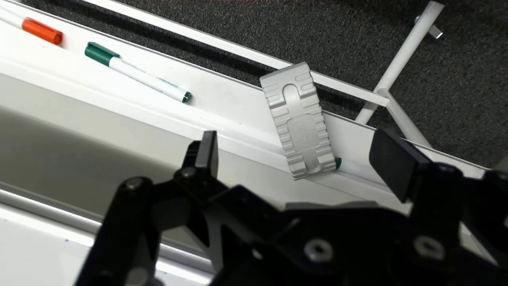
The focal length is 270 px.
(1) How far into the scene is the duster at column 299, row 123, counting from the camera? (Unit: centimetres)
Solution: Approximately 28.0 cm.
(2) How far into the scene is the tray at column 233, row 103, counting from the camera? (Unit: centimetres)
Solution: Approximately 33.6 cm.
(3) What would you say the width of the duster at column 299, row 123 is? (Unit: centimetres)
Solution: The duster at column 299, row 123: about 4.9 cm.
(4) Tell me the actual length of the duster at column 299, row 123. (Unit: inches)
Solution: 4.7 in or so.
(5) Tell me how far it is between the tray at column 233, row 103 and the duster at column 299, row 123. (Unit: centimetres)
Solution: Straight line: 9.5 cm.
